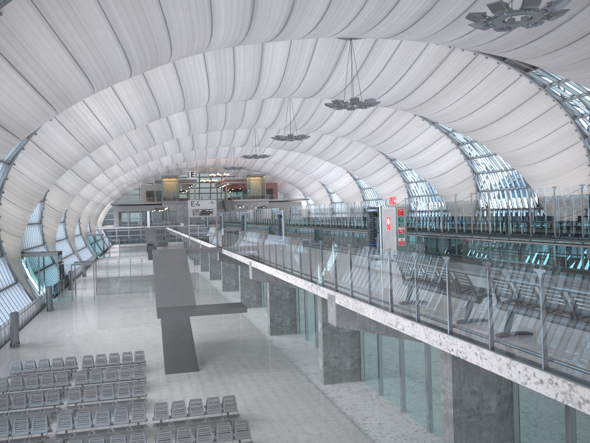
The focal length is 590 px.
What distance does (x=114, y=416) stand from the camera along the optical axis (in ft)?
58.9

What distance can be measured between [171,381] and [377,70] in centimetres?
3129

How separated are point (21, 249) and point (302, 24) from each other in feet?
107

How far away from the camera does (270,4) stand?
27390mm

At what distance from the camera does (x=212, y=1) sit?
84.6ft

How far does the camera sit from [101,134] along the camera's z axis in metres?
43.9

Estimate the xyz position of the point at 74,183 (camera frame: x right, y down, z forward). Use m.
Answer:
(-22.94, -3.99, 60.69)

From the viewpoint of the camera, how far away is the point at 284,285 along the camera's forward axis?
22.8m

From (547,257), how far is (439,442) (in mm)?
7123

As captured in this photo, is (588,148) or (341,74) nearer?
(341,74)

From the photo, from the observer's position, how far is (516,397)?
45.4 ft

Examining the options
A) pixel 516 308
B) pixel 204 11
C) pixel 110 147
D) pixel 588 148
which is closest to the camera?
pixel 516 308

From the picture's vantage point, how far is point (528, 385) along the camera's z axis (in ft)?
21.1

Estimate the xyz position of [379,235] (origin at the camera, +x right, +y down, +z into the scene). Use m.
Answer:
(2.80, 0.46, 19.36)

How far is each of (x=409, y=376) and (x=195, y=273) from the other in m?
34.1

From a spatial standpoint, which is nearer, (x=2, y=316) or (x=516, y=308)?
(x=516, y=308)

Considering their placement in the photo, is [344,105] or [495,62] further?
[495,62]

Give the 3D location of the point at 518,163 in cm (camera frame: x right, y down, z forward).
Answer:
(2126, -555, 5604)

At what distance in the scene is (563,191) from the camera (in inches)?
579

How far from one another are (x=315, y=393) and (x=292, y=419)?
279 cm

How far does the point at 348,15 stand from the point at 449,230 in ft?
49.4

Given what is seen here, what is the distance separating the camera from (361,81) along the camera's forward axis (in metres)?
48.0

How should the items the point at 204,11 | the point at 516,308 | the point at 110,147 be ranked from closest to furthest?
1. the point at 516,308
2. the point at 204,11
3. the point at 110,147
